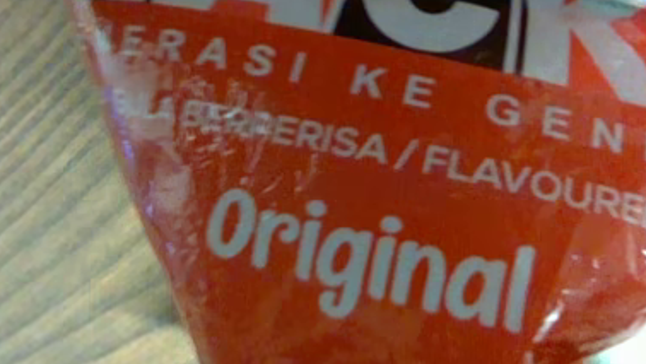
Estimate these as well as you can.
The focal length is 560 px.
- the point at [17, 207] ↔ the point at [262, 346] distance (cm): 11.1
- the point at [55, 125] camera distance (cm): 13.2
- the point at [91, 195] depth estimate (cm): 13.8
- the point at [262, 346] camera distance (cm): 5.9
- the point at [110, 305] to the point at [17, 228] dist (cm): 3.0
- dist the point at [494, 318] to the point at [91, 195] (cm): 10.9
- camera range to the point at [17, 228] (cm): 14.8
